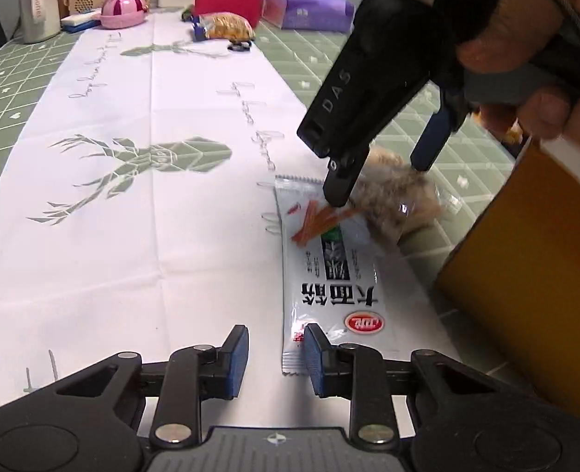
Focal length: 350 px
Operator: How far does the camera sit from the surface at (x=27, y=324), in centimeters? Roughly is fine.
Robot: 15 cm
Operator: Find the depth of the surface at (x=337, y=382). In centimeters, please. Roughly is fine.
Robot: 10 cm
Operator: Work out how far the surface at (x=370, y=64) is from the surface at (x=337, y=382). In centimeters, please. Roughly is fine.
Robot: 12 cm
